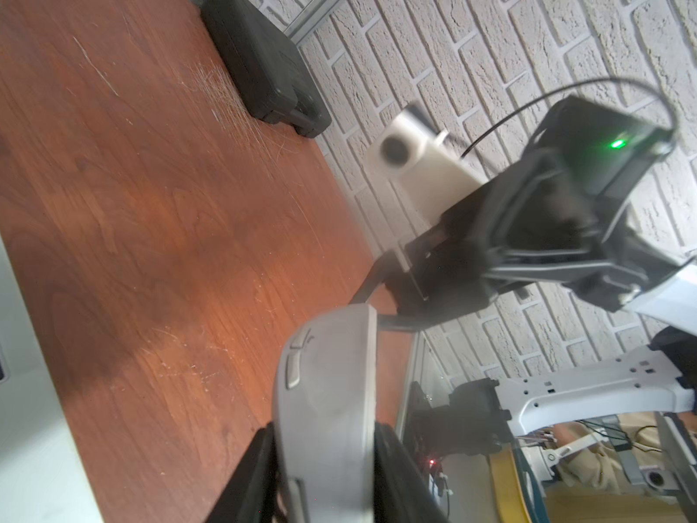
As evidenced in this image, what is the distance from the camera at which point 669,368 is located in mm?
379

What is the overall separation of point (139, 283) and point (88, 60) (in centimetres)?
20.8

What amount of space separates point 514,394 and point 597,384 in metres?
0.10

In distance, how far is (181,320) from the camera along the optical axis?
0.23 meters

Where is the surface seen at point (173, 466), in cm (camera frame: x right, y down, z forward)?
(-11.6, 12.6, 18.0)

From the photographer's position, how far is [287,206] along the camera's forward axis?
45.3 cm

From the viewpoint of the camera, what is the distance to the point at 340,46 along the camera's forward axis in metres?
0.68

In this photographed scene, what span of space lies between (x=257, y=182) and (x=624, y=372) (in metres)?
0.53

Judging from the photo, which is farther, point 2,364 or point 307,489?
point 2,364

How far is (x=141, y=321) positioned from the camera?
19.9cm

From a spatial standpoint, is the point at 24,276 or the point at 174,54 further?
the point at 174,54

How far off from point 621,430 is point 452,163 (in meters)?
0.90

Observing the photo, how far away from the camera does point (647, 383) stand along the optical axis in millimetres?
377

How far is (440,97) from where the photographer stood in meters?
0.65

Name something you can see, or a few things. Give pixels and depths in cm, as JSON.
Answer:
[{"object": "light-grey mouse", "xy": [326, 389], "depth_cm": 7.1}, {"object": "black case", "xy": [267, 68], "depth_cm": 45.1}]

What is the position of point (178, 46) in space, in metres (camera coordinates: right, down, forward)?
(-0.229, -0.269, 0.382)

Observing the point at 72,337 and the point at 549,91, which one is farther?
the point at 549,91

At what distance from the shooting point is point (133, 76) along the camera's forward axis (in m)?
0.29
